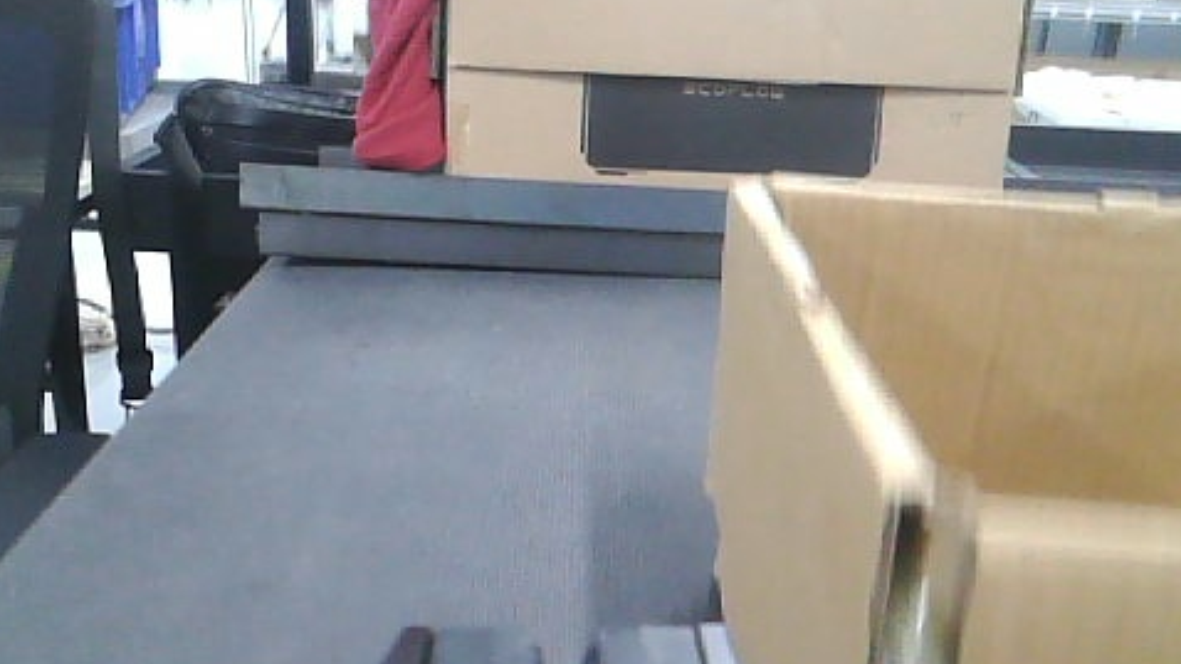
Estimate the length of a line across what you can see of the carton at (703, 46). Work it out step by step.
Actual size ~ 44.8 cm
Endpoints: (448, 35), (1018, 60)
Size in the image = sqrt((1018 - 448)**2 + (60 - 35)**2) = 571 px
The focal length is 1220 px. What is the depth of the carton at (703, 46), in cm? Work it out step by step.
Distance = focal length * actual size / size in the image = 1220 * 44.8 / 571 = 95.7 cm
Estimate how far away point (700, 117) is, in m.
0.971
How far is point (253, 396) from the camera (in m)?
0.766
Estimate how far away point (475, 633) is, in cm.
10.0
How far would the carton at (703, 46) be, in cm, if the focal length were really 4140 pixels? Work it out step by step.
Distance = focal length * actual size / size in the image = 4140 * 44.8 / 571 = 324.8 cm
